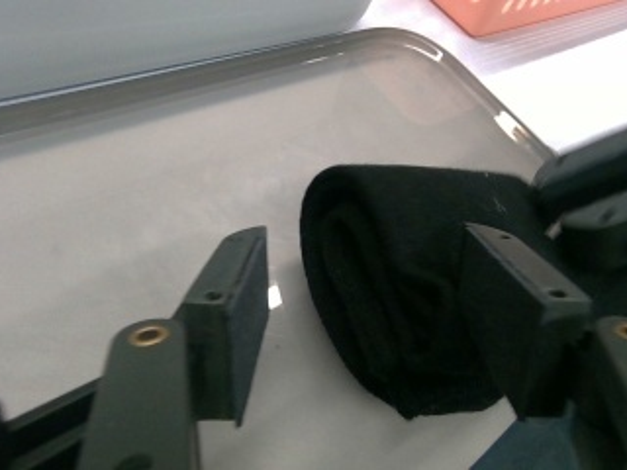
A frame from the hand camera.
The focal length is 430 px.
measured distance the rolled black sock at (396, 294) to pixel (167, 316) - 6.9 cm
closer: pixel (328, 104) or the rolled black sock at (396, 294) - the rolled black sock at (396, 294)
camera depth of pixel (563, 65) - 26.6 cm
